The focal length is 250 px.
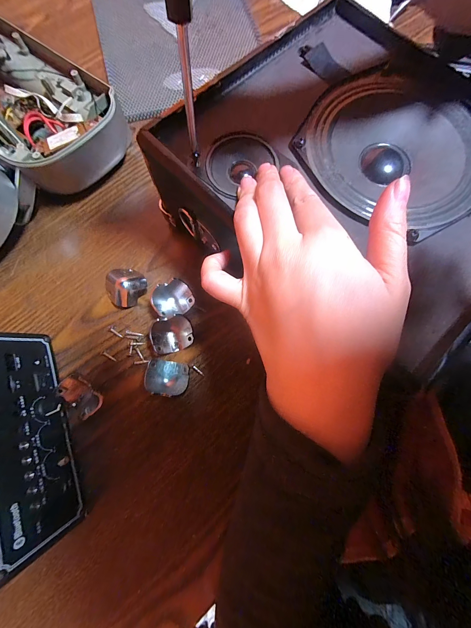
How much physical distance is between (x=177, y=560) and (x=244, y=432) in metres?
0.10

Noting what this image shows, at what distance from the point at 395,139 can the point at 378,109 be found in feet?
0.09

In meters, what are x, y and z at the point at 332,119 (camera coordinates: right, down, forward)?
(0.071, -0.143, 0.184)

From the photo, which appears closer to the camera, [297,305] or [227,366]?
[297,305]

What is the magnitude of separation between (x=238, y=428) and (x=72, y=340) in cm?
16.9

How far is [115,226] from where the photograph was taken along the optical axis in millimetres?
256

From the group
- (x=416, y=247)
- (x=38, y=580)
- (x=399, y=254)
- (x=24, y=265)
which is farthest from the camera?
(x=24, y=265)

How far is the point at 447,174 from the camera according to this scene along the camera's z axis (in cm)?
17.6

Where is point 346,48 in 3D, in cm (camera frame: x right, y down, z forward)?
(8.5, -20.2, 19.0)

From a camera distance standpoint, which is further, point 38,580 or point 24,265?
point 24,265

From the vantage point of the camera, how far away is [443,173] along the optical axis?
177 millimetres

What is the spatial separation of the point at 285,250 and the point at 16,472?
0.22 m

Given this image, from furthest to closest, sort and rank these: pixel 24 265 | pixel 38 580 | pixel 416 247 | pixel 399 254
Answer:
1. pixel 24 265
2. pixel 38 580
3. pixel 416 247
4. pixel 399 254

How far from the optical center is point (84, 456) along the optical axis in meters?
0.21

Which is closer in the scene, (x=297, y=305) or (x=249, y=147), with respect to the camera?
(x=297, y=305)

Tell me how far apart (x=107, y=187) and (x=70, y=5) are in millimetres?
253

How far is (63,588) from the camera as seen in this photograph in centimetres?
18.6

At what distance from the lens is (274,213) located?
0.13 meters

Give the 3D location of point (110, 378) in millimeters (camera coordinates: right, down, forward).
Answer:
(-110, 57, 220)

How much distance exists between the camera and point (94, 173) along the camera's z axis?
9.91 inches

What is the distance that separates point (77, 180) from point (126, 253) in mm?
86

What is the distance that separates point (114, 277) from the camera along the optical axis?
23.2 cm

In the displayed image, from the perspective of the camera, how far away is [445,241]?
6.33 inches
